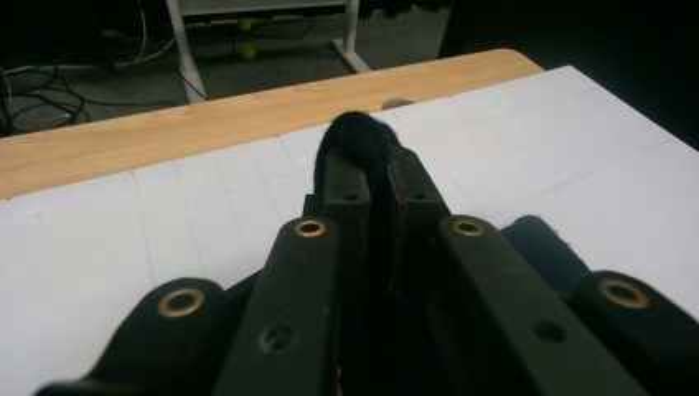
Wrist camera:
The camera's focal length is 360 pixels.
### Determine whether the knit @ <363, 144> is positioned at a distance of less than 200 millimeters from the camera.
Yes

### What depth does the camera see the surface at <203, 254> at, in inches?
About 9 inches

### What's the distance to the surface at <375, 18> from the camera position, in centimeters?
About 203 centimeters

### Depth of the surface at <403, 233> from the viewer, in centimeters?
About 9 centimeters

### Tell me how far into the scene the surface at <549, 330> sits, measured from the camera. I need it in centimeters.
About 5 centimeters

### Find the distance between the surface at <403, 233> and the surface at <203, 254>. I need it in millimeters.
About 193 millimeters

